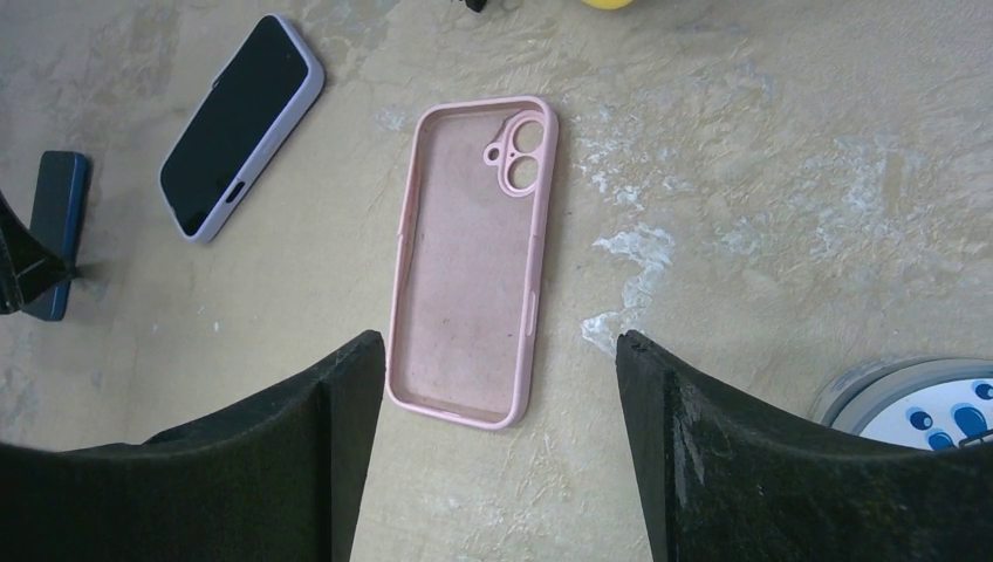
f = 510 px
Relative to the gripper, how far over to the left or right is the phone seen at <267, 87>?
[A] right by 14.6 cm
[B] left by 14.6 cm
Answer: B
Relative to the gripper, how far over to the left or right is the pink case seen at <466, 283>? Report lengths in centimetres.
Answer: Left by 1.8 cm.
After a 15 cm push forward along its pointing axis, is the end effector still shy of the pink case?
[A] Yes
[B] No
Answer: B
